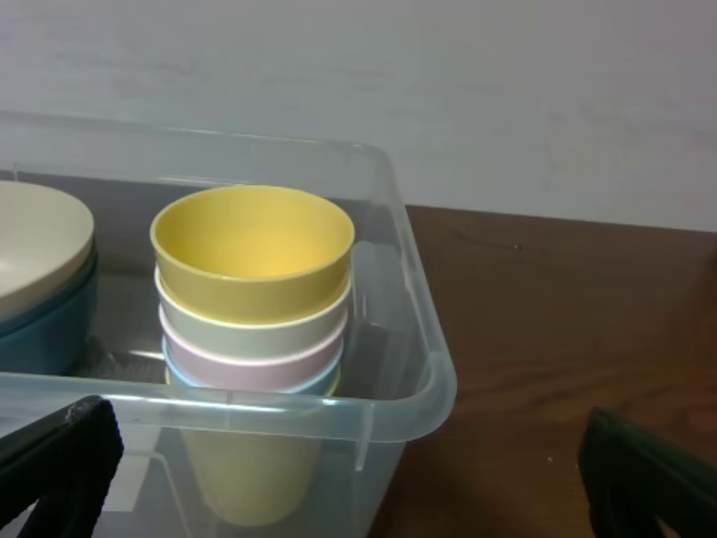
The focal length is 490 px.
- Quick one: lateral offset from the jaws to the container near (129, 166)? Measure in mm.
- 165 mm to the left
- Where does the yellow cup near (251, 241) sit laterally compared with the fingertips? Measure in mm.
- 41 mm to the left
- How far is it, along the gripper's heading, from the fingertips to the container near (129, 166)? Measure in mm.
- 295 mm
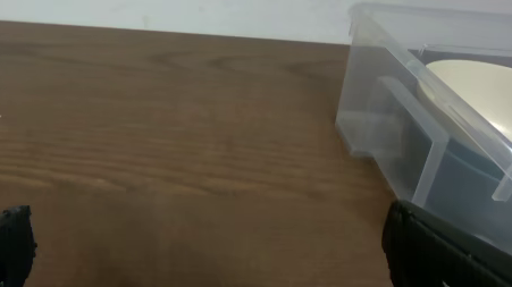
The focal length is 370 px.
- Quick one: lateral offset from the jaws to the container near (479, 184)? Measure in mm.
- 173 mm to the right
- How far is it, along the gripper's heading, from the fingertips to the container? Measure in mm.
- 108 mm
